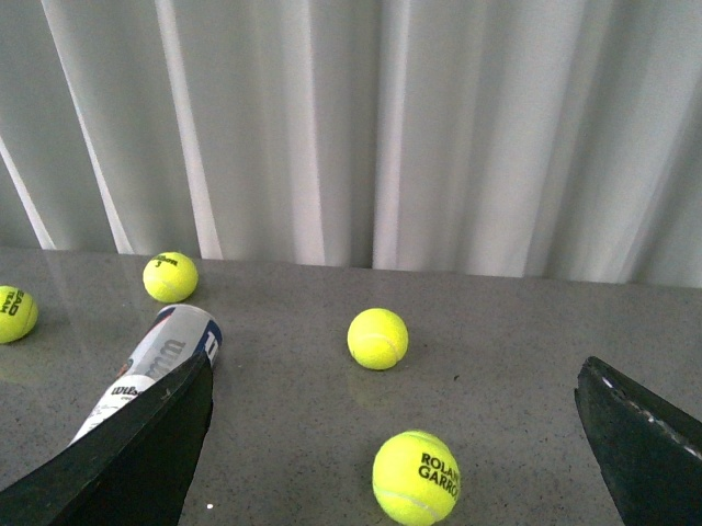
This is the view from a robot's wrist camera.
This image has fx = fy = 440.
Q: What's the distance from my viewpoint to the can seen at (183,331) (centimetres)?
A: ~44.4 centimetres.
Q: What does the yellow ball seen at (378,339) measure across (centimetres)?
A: ~6.7 centimetres.
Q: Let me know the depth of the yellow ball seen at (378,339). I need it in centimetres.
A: ~46.2 centimetres.
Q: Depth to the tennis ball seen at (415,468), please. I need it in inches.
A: ~12.2 inches.
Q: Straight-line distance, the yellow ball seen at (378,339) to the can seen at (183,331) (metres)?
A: ~0.201 metres.
